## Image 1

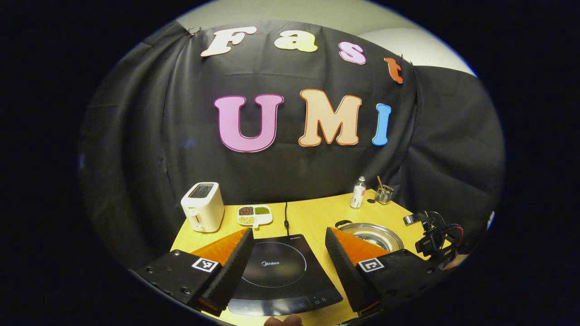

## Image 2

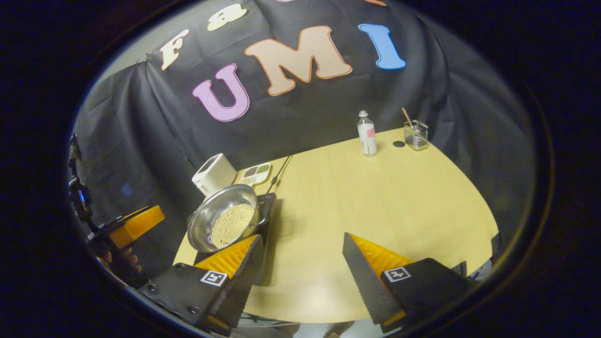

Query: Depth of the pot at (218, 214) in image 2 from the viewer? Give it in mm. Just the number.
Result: 453
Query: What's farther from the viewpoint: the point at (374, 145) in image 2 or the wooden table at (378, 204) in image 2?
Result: point at (374, 145) in image 2
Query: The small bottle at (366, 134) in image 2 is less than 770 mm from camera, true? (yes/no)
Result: yes
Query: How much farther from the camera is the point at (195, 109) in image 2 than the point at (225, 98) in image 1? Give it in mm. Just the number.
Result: 86
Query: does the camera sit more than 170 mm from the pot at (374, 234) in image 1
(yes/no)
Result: yes
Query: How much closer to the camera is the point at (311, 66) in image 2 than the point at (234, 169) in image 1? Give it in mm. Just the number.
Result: 136
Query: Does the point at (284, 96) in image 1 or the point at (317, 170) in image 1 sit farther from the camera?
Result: point at (317, 170) in image 1
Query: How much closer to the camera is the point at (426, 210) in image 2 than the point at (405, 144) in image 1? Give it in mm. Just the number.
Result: 520
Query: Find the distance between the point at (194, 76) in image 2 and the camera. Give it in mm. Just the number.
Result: 460
